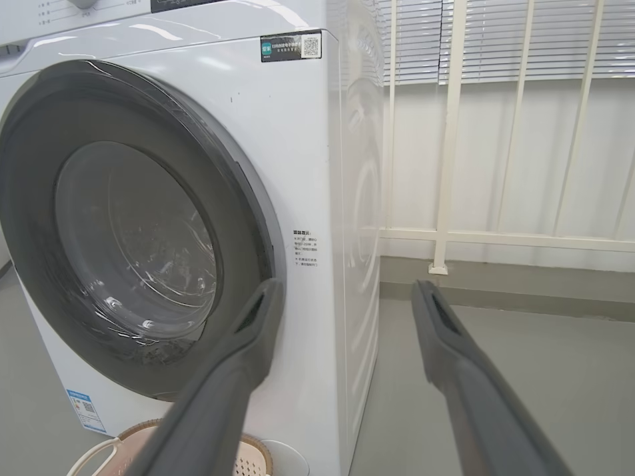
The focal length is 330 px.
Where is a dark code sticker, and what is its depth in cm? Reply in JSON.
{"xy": [291, 46], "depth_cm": 32.1}
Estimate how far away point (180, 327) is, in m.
0.532
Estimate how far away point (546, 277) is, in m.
1.246
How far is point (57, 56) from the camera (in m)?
0.391
